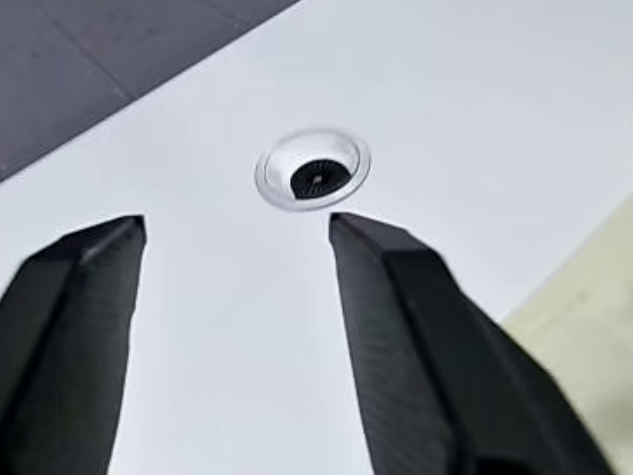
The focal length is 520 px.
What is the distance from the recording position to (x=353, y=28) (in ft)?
1.28

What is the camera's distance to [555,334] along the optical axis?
21.9 cm

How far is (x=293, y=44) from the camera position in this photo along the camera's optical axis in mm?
393

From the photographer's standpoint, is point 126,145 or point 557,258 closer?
point 557,258

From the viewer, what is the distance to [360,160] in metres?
0.30

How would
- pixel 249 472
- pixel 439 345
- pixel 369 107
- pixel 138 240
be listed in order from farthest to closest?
pixel 369 107 → pixel 249 472 → pixel 138 240 → pixel 439 345

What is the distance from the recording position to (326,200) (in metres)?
0.29

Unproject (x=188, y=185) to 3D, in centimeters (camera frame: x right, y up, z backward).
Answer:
(-7.9, 3.2, -31.9)

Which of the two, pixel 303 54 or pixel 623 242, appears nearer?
pixel 623 242

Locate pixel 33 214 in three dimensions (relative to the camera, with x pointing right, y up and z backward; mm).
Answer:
(-178, 14, -321)

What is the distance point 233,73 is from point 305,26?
72mm

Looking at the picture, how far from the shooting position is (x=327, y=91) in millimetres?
351

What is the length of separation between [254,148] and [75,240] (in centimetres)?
25.6

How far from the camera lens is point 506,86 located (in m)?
0.32

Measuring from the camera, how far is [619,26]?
0.34m

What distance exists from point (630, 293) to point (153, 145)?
280mm

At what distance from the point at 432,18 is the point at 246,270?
0.782 feet

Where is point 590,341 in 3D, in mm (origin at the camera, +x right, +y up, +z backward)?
(106, -40, -214)

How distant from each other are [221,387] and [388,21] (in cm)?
29.0

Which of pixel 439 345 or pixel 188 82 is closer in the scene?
pixel 439 345

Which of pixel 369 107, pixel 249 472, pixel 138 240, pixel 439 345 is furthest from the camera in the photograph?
pixel 369 107

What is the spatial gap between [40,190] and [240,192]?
140 mm

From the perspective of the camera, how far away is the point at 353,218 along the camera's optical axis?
98 mm
